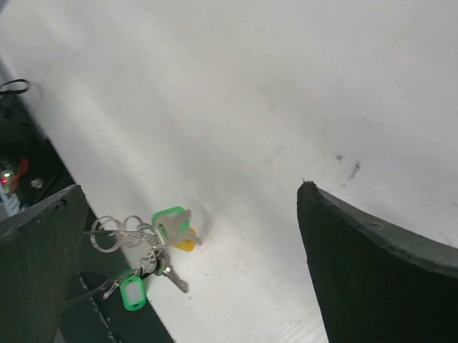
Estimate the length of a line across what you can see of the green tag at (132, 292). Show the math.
Physical size ~ 3.3 cm
Endpoints: (129, 278), (137, 309)
Apparent size = sqrt((137 - 129)**2 + (309 - 278)**2) = 32 px
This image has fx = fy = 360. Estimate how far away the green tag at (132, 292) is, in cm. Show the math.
Distance from the camera = focal length * physical size / apparent size = 360 * 3.3 / 32 = 37.1 cm
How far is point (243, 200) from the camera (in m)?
0.34
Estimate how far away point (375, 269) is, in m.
0.08
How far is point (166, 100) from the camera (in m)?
0.40
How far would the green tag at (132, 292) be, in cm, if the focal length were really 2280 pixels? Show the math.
Distance from the camera = focal length * physical size / apparent size = 2280 * 3.3 / 32 = 235.1 cm
